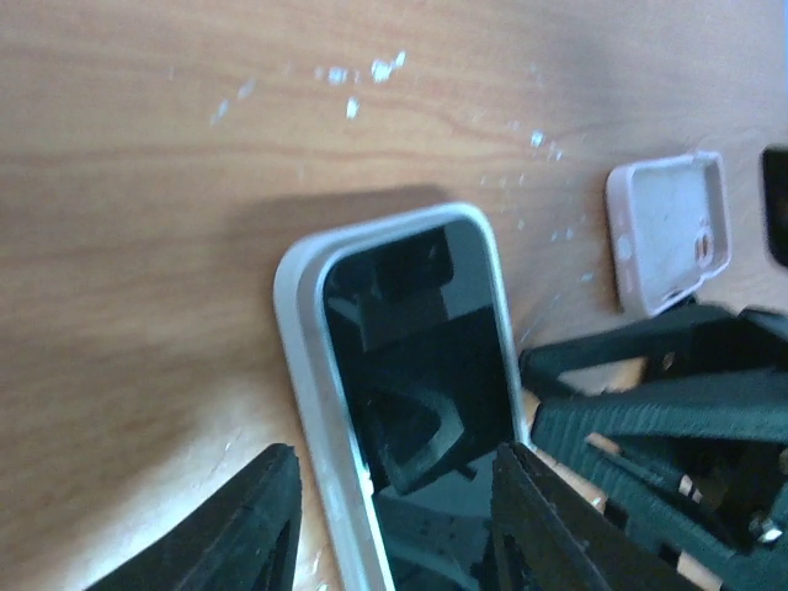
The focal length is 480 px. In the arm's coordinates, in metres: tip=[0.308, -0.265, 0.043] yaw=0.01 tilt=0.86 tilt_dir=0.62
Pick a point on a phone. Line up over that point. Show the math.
Phone: at (392, 313)
Spot straight below the gripper: (325, 447)
Error right in the image ≈ 0.019 m
Error up in the image ≈ 0.032 m
Image right, in the arm's axes = (cos(yaw), sin(yaw)) = (cos(0.01), sin(0.01)) = (1.000, 0.010)
Image up, in the arm's axes = (-sin(yaw), cos(yaw)) = (-0.010, 1.000)
Move = error right * image right + error up * image up = 0.019 * (1.000, 0.010) + 0.032 * (-0.010, 1.000) = (0.019, 0.032) m
Goal = tip + move = (0.308, -0.265) + (0.019, 0.032) = (0.327, -0.233) m
Distance to move = sqrt(0.019^2 + 0.032^2) = 0.037 m
Lined up before the move (within 0.02 m)? 0.037 >= 0.02, so no
